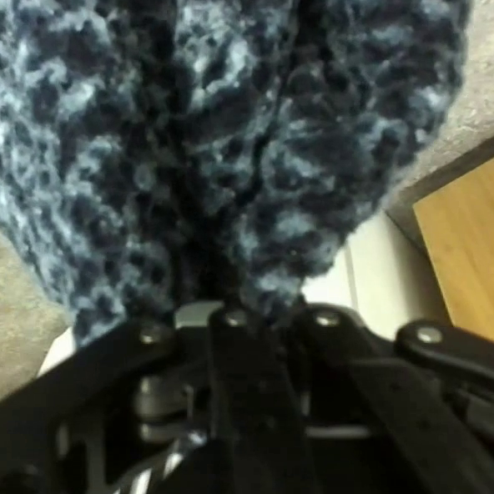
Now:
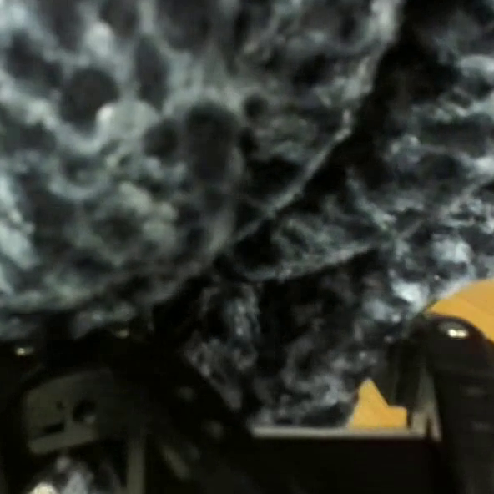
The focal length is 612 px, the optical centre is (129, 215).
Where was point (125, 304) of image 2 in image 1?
on the gripper
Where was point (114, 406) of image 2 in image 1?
on the gripper
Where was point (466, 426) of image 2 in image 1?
on the gripper
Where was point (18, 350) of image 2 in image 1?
on the gripper
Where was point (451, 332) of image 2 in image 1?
on the gripper
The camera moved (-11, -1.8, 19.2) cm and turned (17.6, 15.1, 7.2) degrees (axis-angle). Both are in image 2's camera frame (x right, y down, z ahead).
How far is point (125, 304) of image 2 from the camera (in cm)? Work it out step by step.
Match in image 1: it moves with the camera, so can't triangulate
Depth by eye: about 10.9 cm
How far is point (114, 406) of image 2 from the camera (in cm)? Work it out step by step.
Match in image 1: it moves with the camera, so can't triangulate
Depth by eye: about 10.6 cm
